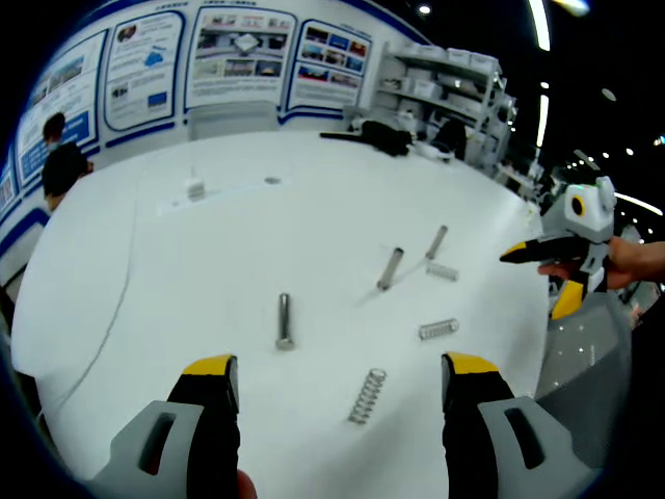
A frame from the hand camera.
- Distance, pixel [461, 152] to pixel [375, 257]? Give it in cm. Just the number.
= 216.4
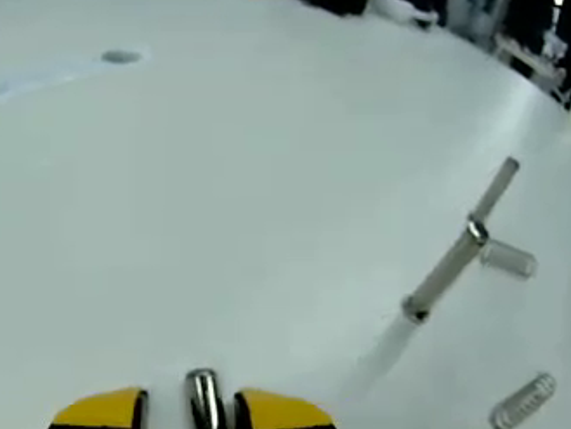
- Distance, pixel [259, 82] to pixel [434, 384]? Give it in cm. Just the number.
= 28.8
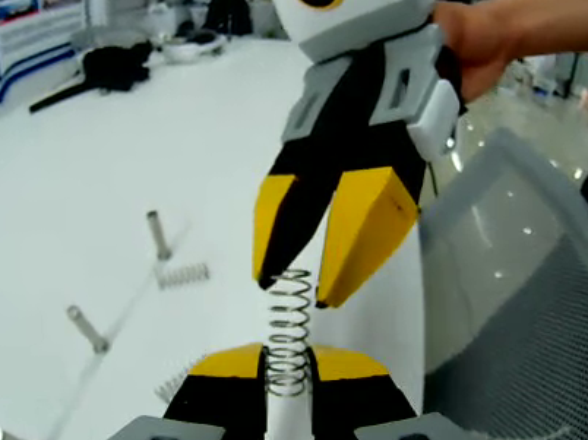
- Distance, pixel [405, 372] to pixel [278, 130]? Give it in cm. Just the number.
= 45.3
